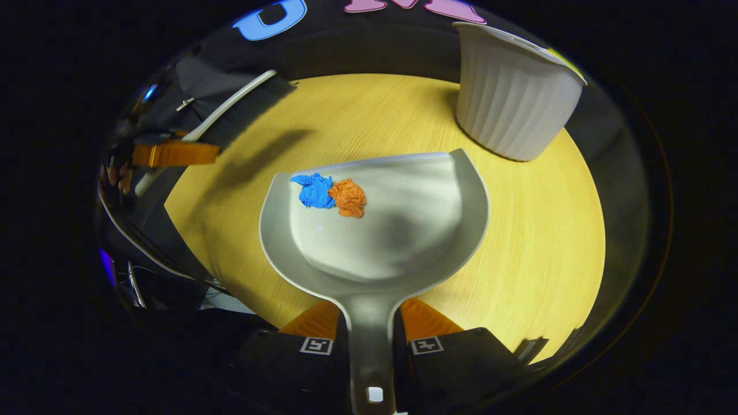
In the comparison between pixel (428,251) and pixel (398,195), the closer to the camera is pixel (428,251).
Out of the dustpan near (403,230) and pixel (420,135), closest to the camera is the dustpan near (403,230).
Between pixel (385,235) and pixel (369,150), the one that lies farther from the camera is pixel (369,150).
